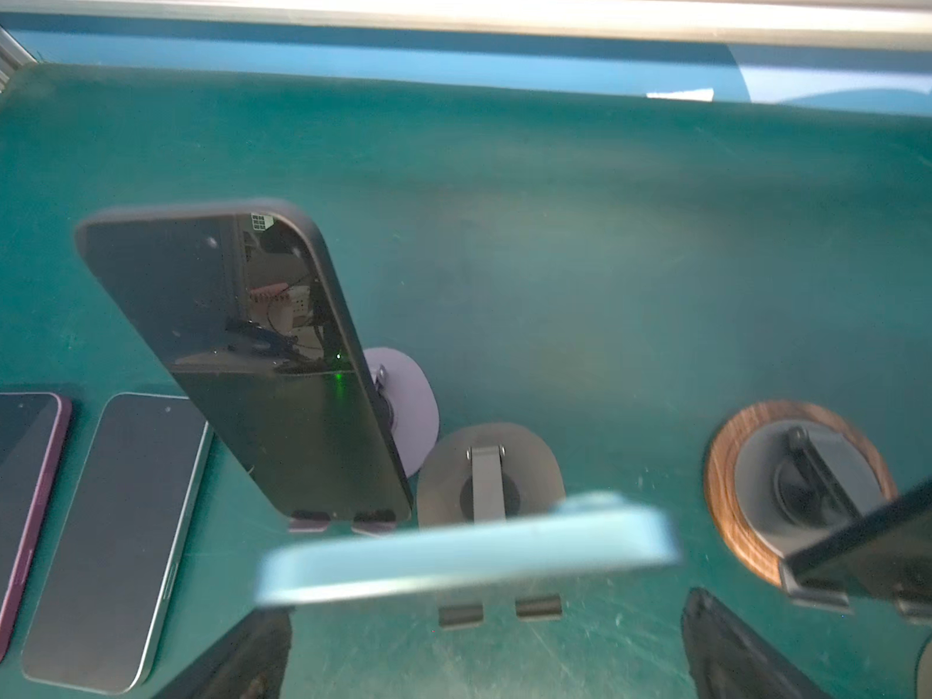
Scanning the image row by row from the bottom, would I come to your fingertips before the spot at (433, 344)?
yes
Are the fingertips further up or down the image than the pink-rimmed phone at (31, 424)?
down
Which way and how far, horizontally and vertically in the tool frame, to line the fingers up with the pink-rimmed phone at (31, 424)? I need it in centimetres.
27.9 left, 4.2 down
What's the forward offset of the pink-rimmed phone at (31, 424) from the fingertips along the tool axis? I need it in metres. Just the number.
0.151
